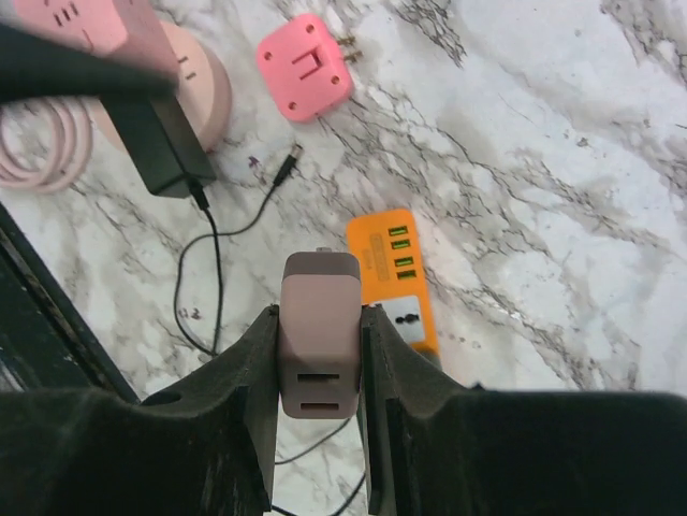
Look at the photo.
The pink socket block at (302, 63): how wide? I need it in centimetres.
The pink socket block at (302, 63): about 5.8 centimetres.

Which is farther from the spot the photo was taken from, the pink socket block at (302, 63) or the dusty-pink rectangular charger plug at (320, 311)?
The pink socket block is the more distant one.

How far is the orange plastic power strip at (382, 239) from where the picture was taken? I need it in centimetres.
Around 29.6 centimetres.

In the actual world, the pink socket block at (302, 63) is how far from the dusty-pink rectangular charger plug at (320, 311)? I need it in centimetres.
Roughly 23.2 centimetres.

